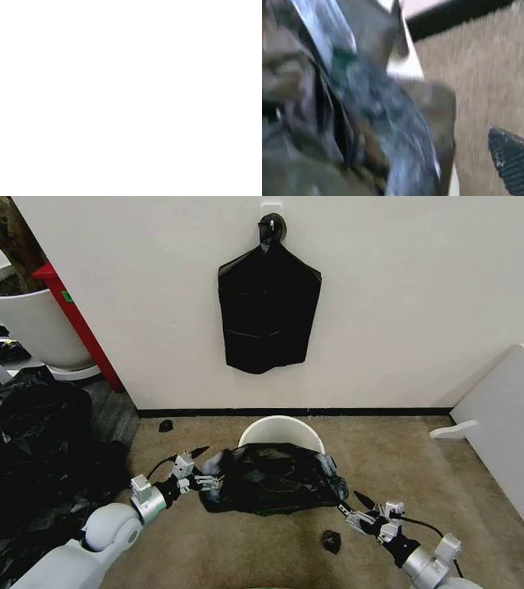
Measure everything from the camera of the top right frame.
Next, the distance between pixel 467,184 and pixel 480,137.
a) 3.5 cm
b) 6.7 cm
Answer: b)
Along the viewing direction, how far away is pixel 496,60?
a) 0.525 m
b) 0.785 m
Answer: a)
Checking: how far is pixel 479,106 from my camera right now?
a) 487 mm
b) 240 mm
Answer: a)
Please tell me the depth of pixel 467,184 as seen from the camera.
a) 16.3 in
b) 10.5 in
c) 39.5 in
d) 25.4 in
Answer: a)
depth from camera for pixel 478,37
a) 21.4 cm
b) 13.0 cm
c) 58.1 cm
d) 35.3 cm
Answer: c)
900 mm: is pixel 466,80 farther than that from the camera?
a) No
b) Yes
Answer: a)
